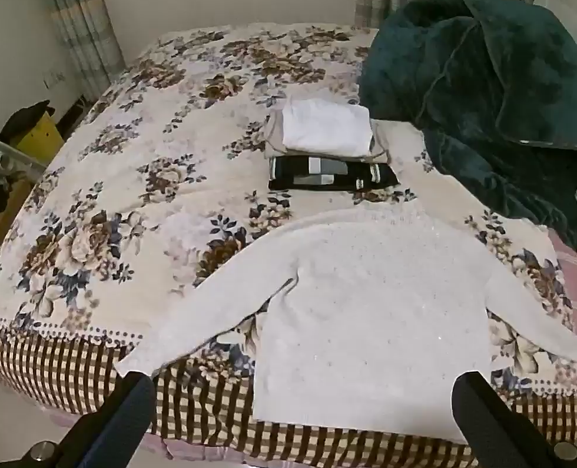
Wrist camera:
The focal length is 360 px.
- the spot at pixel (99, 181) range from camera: 40.5in
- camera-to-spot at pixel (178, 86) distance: 51.9in
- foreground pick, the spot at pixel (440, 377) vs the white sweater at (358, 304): the spot at pixel (440, 377)
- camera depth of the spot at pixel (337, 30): 59.4in
